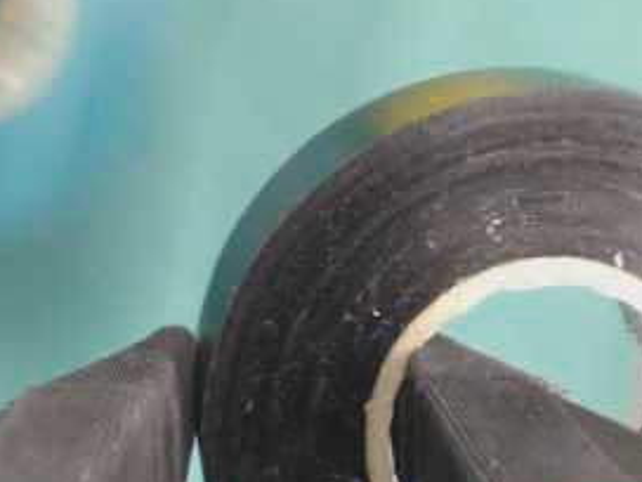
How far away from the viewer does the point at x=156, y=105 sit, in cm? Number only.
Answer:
23.8
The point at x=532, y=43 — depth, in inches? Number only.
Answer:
10.0
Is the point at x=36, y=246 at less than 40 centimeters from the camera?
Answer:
yes
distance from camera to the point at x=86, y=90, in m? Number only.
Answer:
0.229
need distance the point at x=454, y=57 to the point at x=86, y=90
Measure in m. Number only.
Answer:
0.062
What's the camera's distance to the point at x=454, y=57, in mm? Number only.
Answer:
251
